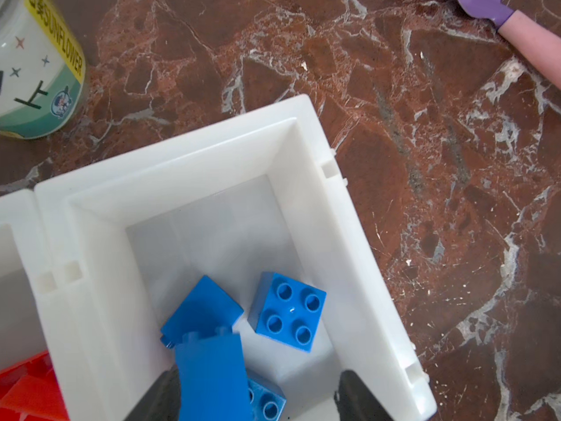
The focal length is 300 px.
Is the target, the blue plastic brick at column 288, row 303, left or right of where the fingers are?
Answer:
Hmm, right.
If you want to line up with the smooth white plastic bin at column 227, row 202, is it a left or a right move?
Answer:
Left, no doubt.
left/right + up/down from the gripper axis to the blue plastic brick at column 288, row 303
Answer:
The alignment correction needed for the blue plastic brick at column 288, row 303 in the gripper's frame is 0.6 in right and 0.9 in down.
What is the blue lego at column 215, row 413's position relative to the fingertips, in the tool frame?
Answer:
Travel 0.8 in left, 1.7 in down and 0.7 in forward.
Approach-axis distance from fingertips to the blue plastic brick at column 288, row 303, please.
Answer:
Roughly 2.4 in ahead of the tips.
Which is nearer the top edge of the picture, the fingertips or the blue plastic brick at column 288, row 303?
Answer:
The blue plastic brick at column 288, row 303 is nearer the top of the picture than the fingertips.
